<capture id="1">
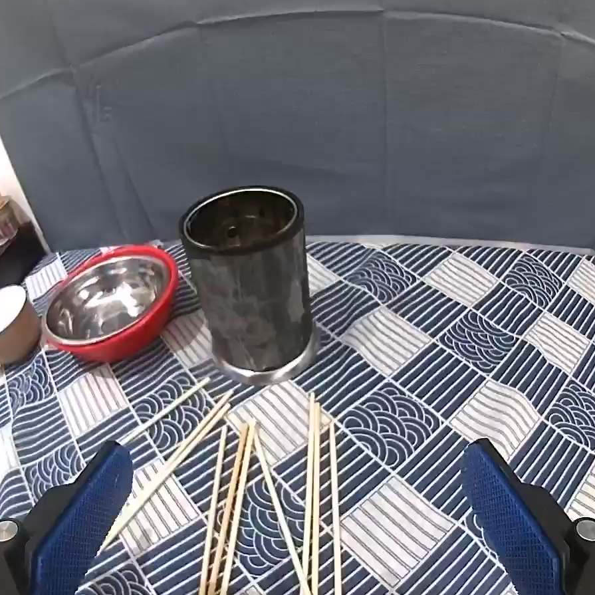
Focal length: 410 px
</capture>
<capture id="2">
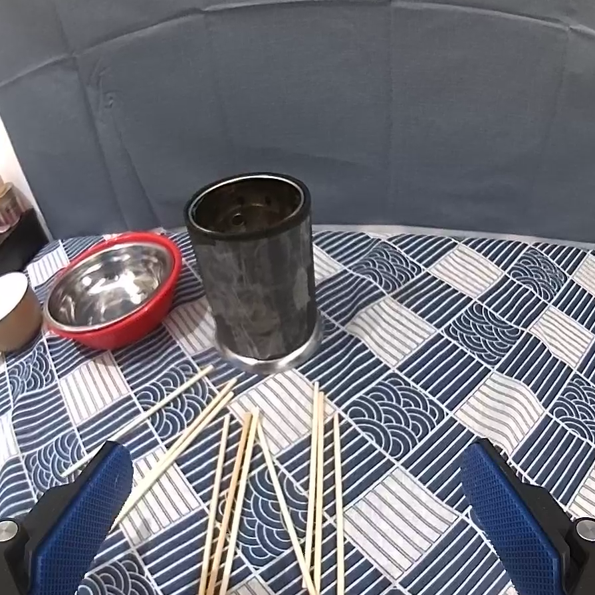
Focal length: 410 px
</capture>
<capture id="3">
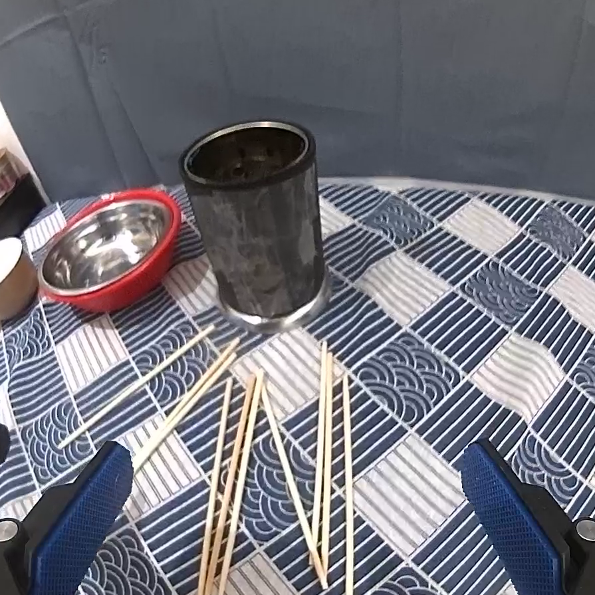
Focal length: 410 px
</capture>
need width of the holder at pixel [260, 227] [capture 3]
About 9.7 centimetres.
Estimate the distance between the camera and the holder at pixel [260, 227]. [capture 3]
About 29.4 centimetres.
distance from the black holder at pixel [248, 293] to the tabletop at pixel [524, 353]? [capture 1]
About 30.2 centimetres.
